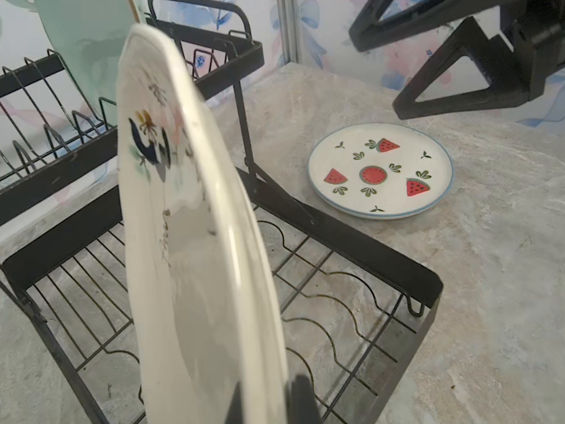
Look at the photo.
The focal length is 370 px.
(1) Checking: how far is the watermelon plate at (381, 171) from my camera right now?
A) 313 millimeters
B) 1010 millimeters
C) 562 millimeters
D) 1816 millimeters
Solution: C)
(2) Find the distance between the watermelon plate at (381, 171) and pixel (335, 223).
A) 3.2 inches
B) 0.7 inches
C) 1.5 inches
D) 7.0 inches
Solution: D)
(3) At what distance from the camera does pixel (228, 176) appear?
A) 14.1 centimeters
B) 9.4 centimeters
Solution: B)
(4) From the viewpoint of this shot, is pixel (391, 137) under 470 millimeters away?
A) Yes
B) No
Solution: B)
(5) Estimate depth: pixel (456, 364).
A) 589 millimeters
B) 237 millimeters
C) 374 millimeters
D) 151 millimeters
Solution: C)
